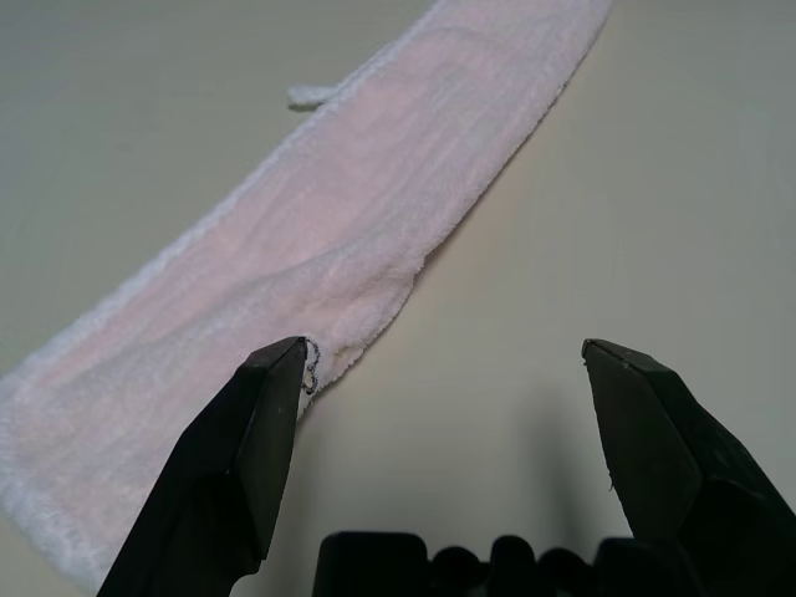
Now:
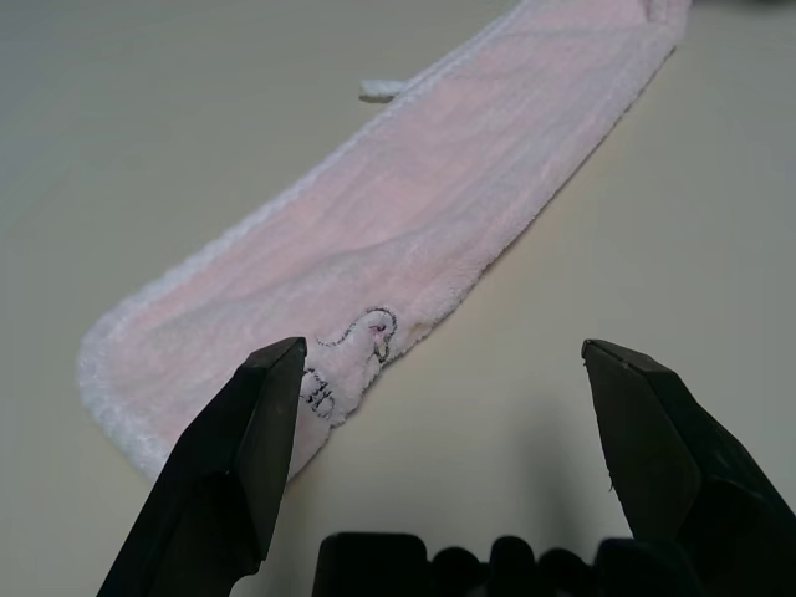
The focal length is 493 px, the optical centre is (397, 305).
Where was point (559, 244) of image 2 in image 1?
[485, 251]
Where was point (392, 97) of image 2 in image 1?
[319, 105]
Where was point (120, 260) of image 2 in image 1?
[36, 306]
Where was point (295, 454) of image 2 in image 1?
hidden
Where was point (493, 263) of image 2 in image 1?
[419, 277]
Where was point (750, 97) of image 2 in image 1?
[674, 79]
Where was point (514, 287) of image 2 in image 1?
[440, 302]
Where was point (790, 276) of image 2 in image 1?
[714, 266]
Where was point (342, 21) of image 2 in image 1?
[266, 28]
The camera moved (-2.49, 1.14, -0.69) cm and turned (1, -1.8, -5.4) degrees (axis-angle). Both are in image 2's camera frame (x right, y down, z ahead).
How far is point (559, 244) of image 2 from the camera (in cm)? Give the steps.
Same point in image 1: (485, 251)
Lens distortion: small
Corrected for the turn = (485, 251) rotated by (-1, 1.8, 5.4) degrees = (505, 269)
Shift in x = 505 - 559 = -54 px
Pixels from centre = 505 - 397 = 108 px
Depth = (focal length * move right - pixels from centre * move ahead) / shift = (493 * (-2.49) - 108 * (-0.69)) / (-54) = (-1227.57 - (-74.52)) / (-54) = -1153.05 / (-54) = 21.4 cm
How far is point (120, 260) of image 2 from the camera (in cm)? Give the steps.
Same point in image 1: (36, 306)
Lens distortion: small
Corrected for the turn = (36, 306) rotated by (-1, 1.8, 5.4) degrees = (60, 282)
Shift in x = 60 - 120 = -60 px
Pixels from centre = 60 - 397 = -337 px
Depth = (focal length * move right - pixels from centre * move ahead) / shift = (493 * (-2.49) - (-337) * (-0.69)) / (-60) = (-1227.57 - 232.53) / (-60) = -1460.1 / (-60) = 24.3 cm
